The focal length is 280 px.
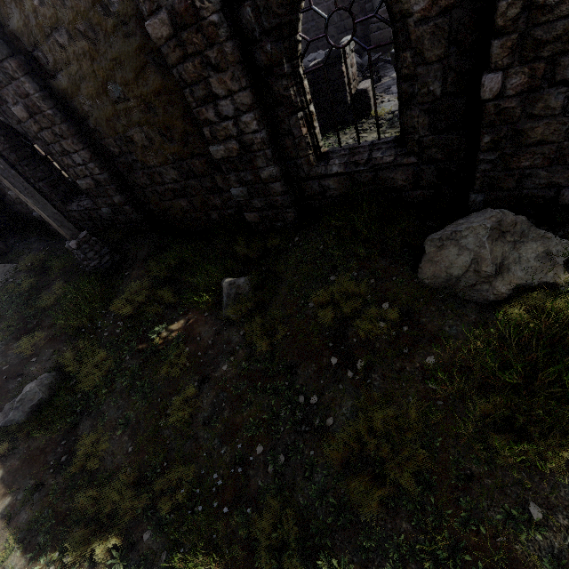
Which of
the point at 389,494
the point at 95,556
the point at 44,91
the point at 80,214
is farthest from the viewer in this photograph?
the point at 80,214

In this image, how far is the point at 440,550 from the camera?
2609 millimetres

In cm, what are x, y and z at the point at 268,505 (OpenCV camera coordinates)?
(-20, 280, 360)

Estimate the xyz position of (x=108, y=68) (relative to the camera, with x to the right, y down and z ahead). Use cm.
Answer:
(-354, -432, 570)

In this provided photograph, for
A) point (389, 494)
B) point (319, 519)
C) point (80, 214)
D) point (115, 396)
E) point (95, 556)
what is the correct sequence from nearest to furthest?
point (389, 494) < point (319, 519) < point (95, 556) < point (115, 396) < point (80, 214)

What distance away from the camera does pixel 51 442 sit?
5387 mm

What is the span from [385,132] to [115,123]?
698cm

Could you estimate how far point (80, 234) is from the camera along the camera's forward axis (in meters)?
7.86

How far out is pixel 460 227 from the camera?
161 inches

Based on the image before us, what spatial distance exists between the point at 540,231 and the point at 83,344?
9.05 metres

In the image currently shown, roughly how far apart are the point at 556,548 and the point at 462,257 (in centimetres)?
305

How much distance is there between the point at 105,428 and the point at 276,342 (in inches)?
137

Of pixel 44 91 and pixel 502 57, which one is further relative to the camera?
pixel 44 91

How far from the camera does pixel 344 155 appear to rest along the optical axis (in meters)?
5.45

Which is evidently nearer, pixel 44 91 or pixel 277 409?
pixel 277 409

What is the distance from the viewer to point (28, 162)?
9.54m

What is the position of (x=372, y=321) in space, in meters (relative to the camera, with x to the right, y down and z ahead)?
(1.32, 0.55, 4.25)

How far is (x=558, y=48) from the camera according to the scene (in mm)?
3098

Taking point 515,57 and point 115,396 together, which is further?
point 115,396

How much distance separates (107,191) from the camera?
834cm

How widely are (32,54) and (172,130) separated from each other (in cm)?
335

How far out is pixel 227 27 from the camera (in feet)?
13.9

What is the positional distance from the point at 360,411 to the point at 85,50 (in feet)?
26.7
